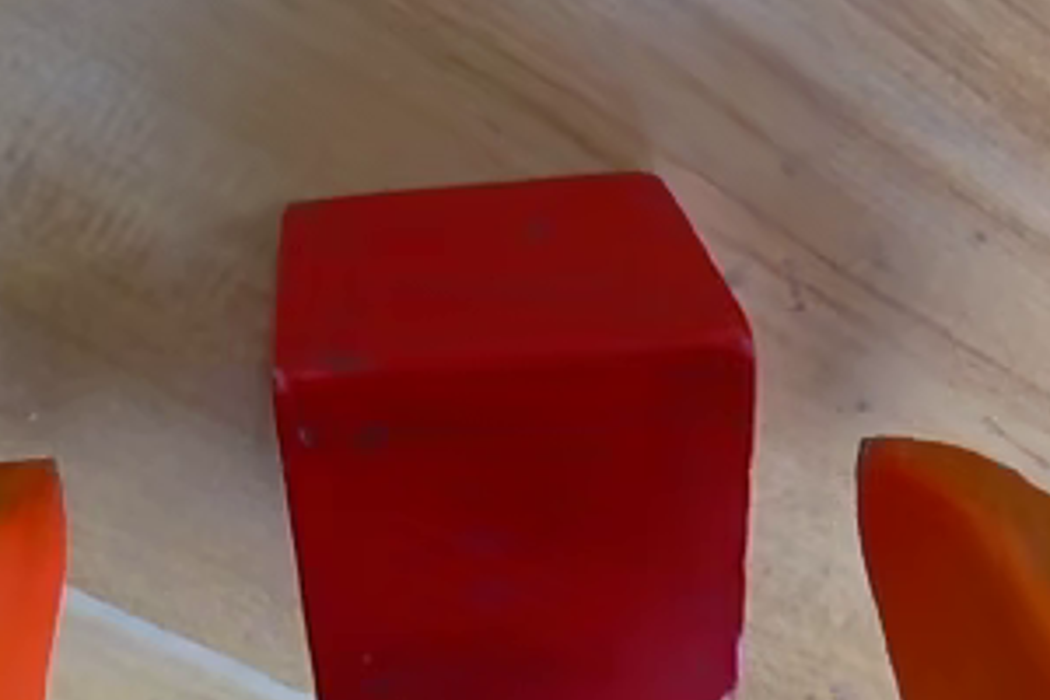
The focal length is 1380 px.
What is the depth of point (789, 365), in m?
0.16
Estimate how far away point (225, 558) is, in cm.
16.9
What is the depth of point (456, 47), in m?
0.14
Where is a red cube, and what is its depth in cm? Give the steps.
Location: (509, 362)
Edge pixels: (284, 472), (751, 433)
Size in pixels = √((751 - 284)² + (472 - 433)²) = 469 px
Physical size ≈ 3.9 cm
Depth = focal length × physical size / size in pixels = 1380 × 3.9 / 469 = 11.5 cm
